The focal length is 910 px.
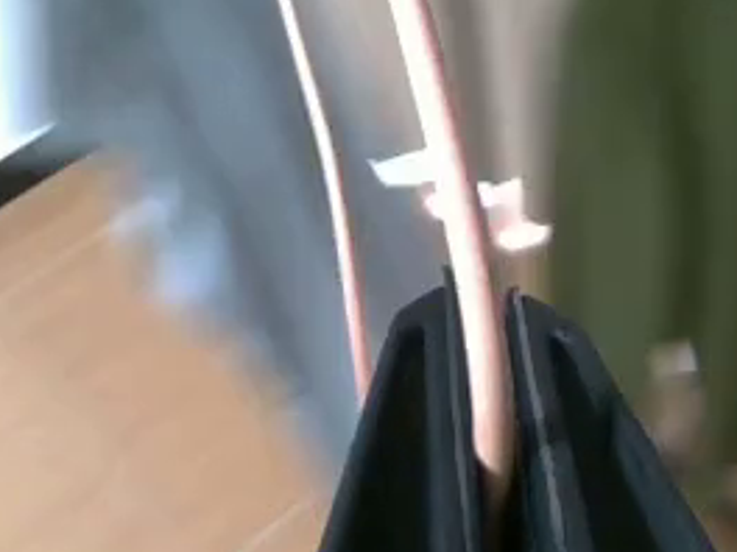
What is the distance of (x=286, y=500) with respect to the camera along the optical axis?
1288mm

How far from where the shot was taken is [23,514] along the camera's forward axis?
139.5 centimetres

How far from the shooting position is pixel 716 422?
662mm

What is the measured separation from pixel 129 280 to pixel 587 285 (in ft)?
3.963

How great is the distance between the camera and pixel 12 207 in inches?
73.31

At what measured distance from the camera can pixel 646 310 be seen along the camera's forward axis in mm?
576

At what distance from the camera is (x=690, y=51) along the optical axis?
473 millimetres

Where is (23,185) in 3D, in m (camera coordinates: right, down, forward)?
(-0.699, -0.180, 1.904)

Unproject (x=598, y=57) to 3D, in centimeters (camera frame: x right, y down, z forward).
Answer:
(12.0, -11.3, 48.0)

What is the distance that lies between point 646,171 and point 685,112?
39 millimetres

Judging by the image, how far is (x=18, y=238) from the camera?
179.4cm

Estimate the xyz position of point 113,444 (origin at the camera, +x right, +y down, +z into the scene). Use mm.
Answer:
(-402, 268, 1431)

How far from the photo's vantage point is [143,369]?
151.0 centimetres

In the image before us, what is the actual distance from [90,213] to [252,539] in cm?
80.6

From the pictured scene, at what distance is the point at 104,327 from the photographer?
159.2 centimetres
